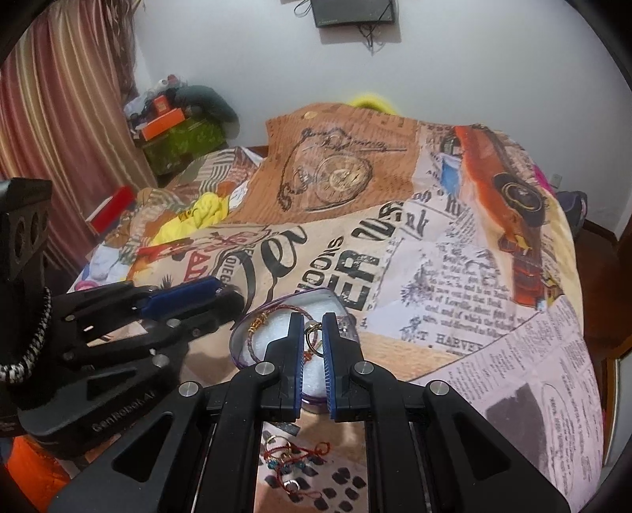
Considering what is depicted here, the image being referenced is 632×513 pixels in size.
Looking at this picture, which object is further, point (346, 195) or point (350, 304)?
point (346, 195)

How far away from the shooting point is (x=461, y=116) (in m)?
0.909

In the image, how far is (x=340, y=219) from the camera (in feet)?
1.034

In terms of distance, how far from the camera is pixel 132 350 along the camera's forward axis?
0.081 meters

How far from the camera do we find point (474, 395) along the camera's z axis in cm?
13.5

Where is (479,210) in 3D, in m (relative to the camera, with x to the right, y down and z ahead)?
(0.323, -0.094, 0.370)

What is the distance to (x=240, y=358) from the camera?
166 mm

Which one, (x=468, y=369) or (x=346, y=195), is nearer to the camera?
(x=468, y=369)

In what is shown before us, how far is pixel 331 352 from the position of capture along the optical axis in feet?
0.289

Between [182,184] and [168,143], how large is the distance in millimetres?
549

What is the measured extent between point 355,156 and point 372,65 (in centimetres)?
89.1

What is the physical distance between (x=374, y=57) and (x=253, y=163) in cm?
83.9

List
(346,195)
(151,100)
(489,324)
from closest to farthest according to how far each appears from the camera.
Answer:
(489,324) → (346,195) → (151,100)

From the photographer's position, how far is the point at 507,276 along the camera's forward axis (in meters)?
0.200

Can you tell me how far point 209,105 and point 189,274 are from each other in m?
1.434

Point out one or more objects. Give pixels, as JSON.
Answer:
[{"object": "small ring", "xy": [312, 336]}]

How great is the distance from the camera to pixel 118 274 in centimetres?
56.3

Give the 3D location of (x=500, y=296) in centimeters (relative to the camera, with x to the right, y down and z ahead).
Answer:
(19.4, 3.7, 18.8)
